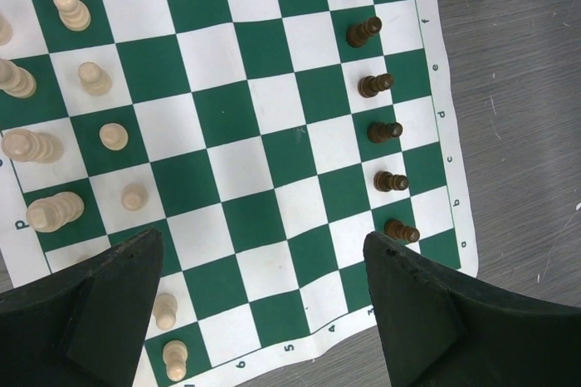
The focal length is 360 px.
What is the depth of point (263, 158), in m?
0.247
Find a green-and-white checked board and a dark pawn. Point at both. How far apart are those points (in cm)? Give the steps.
Green-and-white checked board: at (235, 67), depth ≈ 23.7 cm
Dark pawn: at (359, 32), depth ≈ 24.6 cm
Offset in the image plane ≈ 8.9 cm
Depth offset = 24.6 - 23.7 = 0.9 cm
Straight-line distance = √(offset in the image plane² + depth offset²) = √(8.9² + 0.9²) = 8.9 cm
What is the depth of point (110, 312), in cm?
10.1
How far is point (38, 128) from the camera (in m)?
0.207
